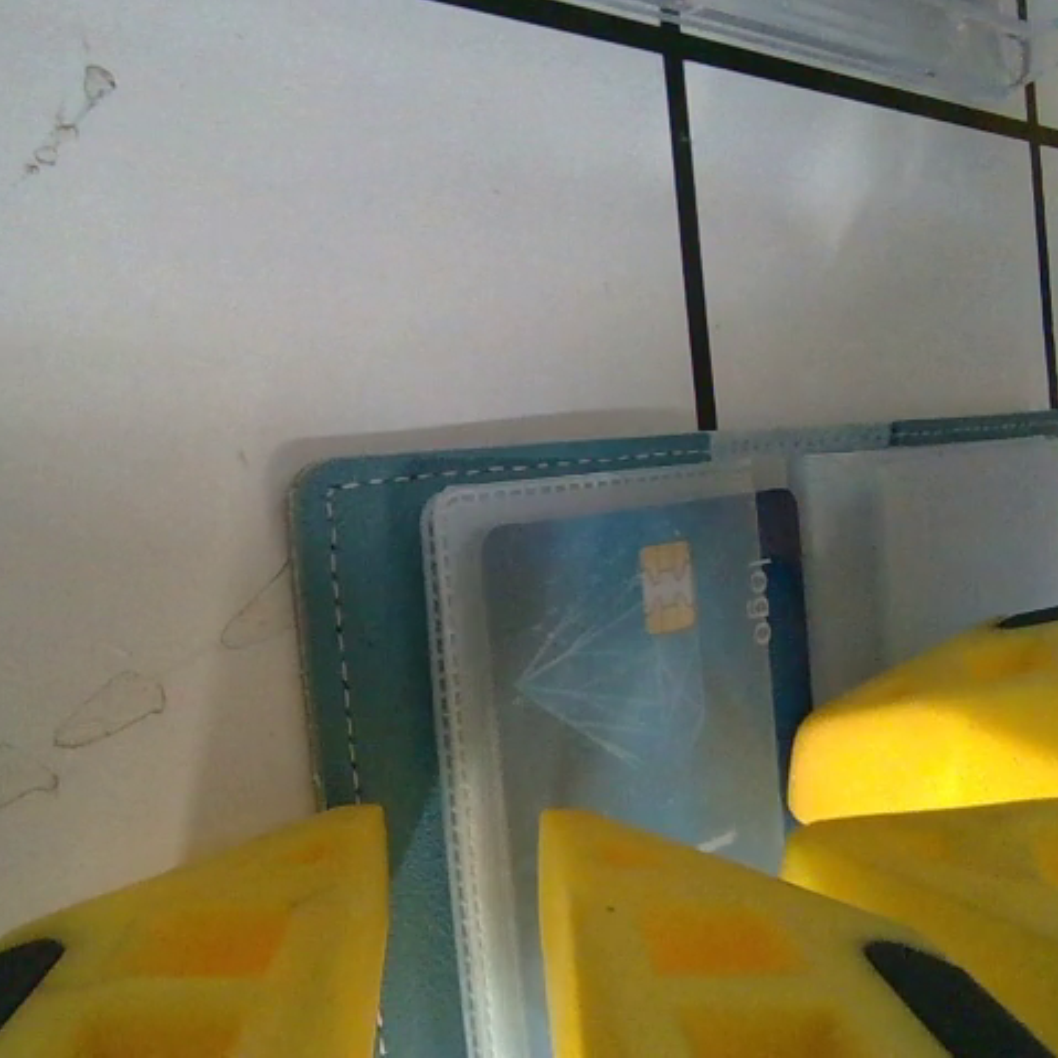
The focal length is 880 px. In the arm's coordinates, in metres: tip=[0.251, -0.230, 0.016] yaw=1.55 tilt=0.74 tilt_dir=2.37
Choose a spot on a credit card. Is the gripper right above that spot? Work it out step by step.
Credit card: at (628, 683)
Spot straight below the gripper: (444, 843)
Error right in the picture ~ 0.024 m
Error up in the picture ~ 0.016 m
Picture right, in the arm's axes = (cos(yaw), sin(yaw)) = (cos(1.55), sin(1.55)) = (0.021, 1.000)
Picture up, in the arm's axes = (-sin(yaw), cos(yaw)) = (-1.000, 0.021)
Move = error right * picture right + error up * picture up = 0.024 * (0.021, 1.000) + 0.016 * (-1.000, 0.021) = (-0.015, 0.024) m
Target = tip + move = (0.251, -0.230) + (-0.015, 0.024) = (0.236, -0.206) m
Distance to move = sqrt((-0.015)**2 + 0.024**2) = 0.028 m
Lined up (within 0.02 m)? 0.028 >= 0.02, so no
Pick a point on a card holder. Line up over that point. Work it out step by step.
Card holder: at (323, 639)
Spot straight below the gripper: (444, 843)
Error right in the picture ~ -0.014 m
Error up in the picture ~ 0.023 m
Picture right, in the arm's axes = (cos(yaw), sin(yaw)) = (cos(1.55), sin(1.55)) = (0.021, 1.000)
Picture up, in the arm's axes = (-sin(yaw), cos(yaw)) = (-1.000, 0.021)
Move = error right * picture right + error up * picture up = -0.014 * (0.021, 1.000) + 0.023 * (-1.000, 0.021) = (-0.023, -0.014) m
Target = tip + move = (0.251, -0.230) + (-0.023, -0.014) = (0.228, -0.244) m
Distance to move = sqrt((-0.023)**2 + (-0.014)**2) = 0.027 m
Lined up to begin with (within 0.02 m)? 0.027 >= 0.02, so no
